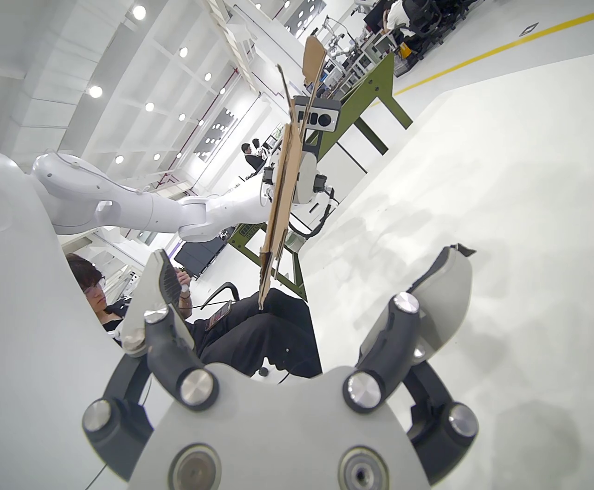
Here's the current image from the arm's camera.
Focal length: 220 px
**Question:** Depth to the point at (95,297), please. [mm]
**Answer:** 795 mm

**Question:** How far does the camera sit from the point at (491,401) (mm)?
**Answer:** 160 mm

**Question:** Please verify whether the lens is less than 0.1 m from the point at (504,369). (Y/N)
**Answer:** N

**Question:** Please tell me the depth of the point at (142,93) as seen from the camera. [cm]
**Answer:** 441 cm

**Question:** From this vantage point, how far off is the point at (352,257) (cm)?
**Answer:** 46 cm

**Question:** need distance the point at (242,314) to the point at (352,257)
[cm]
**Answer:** 59 cm

